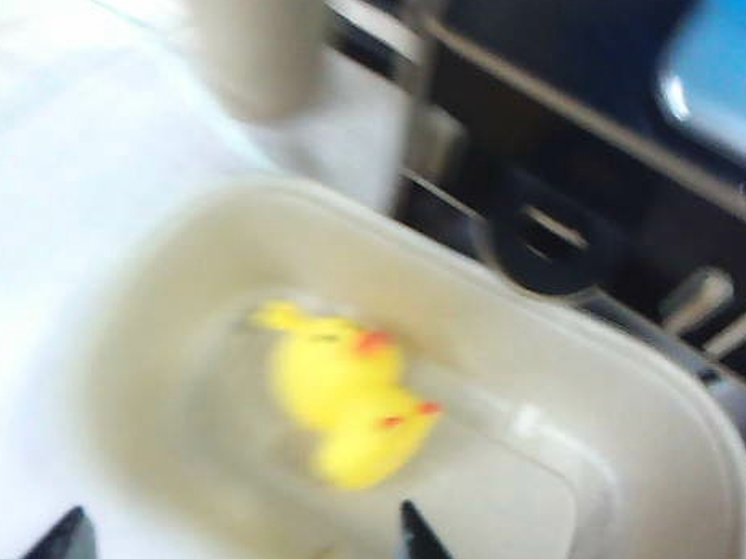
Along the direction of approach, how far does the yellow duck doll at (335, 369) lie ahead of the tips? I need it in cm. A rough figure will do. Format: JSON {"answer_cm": 10}
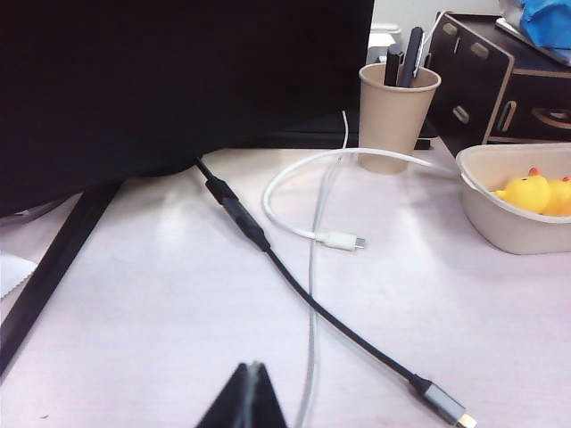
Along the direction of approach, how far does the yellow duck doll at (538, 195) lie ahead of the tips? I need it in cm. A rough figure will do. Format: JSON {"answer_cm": 24}
